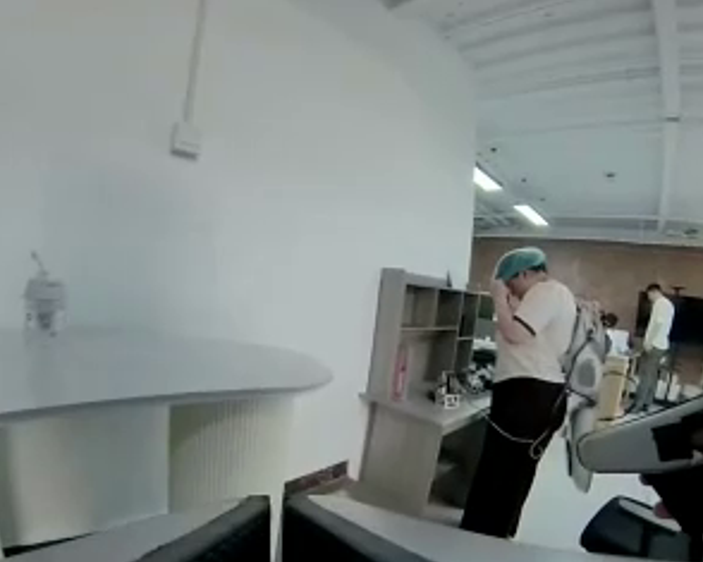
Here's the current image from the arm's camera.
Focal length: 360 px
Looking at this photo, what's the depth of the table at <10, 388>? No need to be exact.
around 34 cm
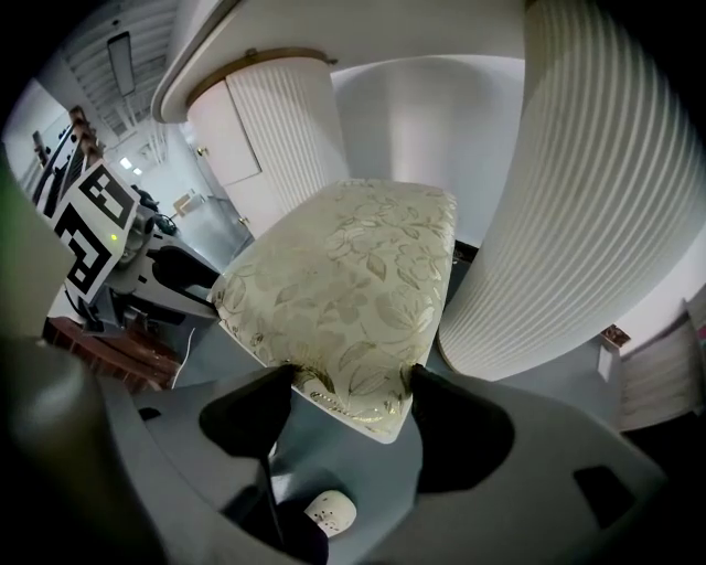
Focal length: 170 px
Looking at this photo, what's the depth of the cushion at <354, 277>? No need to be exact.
around 11 cm
